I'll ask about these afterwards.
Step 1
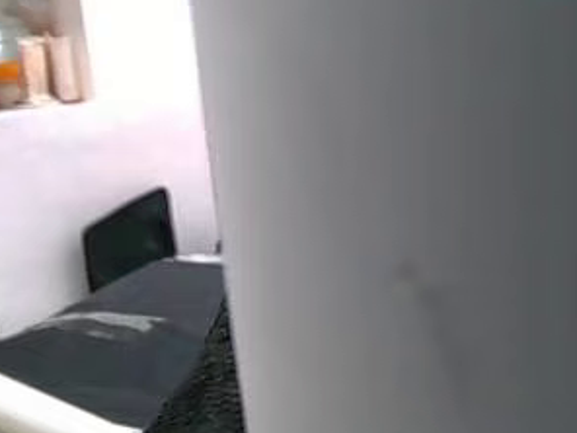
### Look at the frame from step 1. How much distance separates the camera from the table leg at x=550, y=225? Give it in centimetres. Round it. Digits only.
5

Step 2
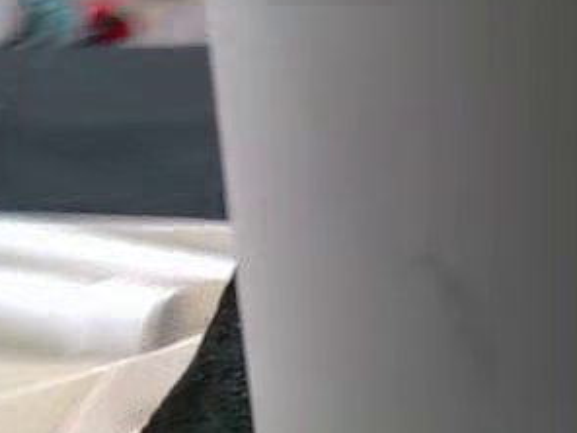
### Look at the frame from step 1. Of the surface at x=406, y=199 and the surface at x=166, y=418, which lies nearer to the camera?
surface at x=406, y=199

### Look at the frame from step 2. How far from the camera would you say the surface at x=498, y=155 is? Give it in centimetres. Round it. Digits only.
5

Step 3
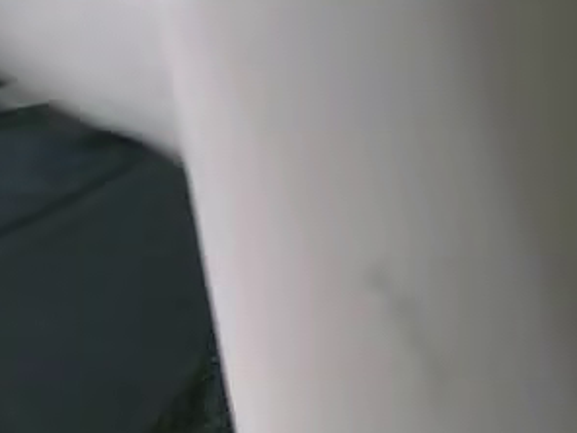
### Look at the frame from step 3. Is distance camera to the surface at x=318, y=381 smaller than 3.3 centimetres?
no

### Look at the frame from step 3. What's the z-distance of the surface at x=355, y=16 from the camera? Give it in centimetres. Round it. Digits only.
5

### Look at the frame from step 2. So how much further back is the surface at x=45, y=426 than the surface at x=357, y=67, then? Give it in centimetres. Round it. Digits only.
26

